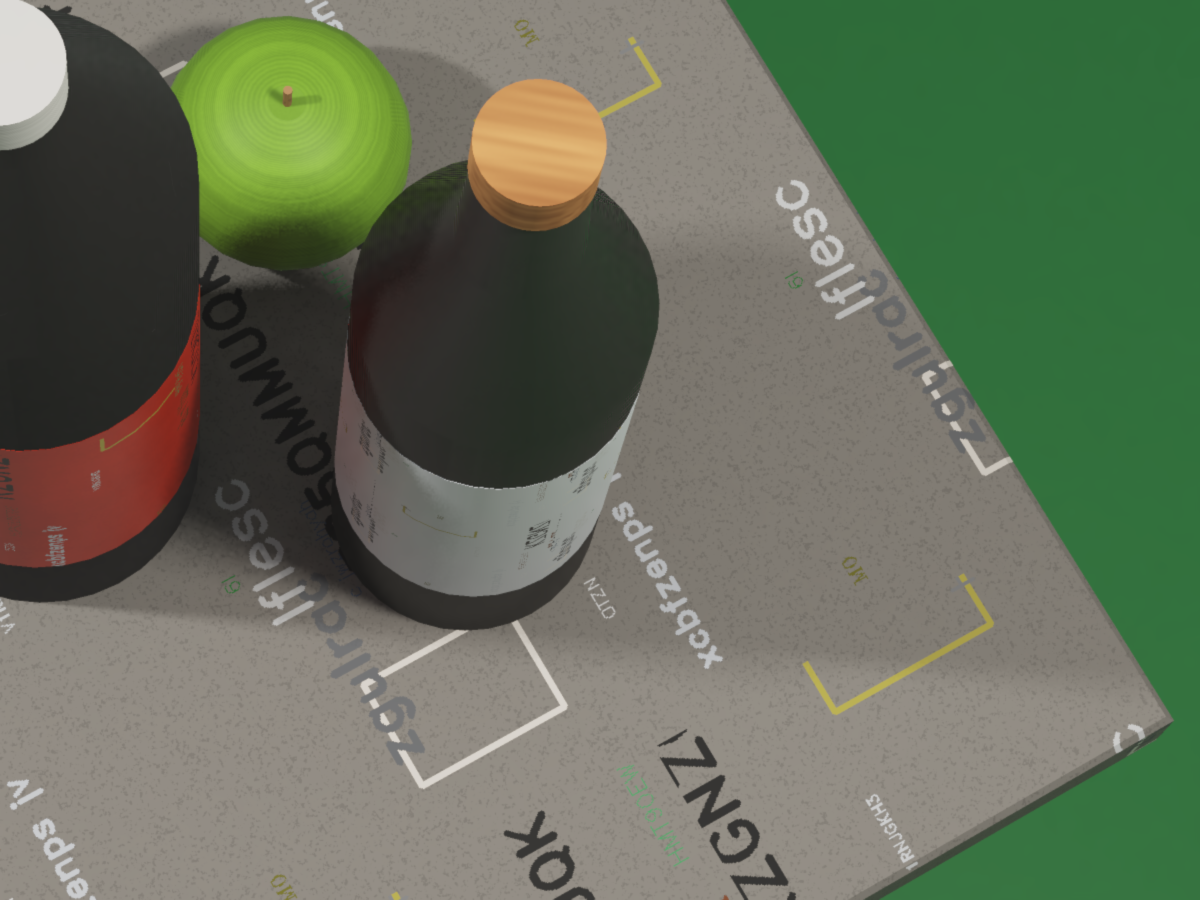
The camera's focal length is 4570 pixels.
> Distance from camera: which is greater, the spot at pixel (233,612) or the spot at pixel (473,195)?
The spot at pixel (233,612)
> Check which of the spot at pixel (174,231) and the spot at pixel (366,187) is farther from the camera.
The spot at pixel (366,187)
> what is distance of the bottle located at (491,368) to the camera
(Unit: centimetres) A rough figure will do. Don't use digits.
One hundred nine centimetres
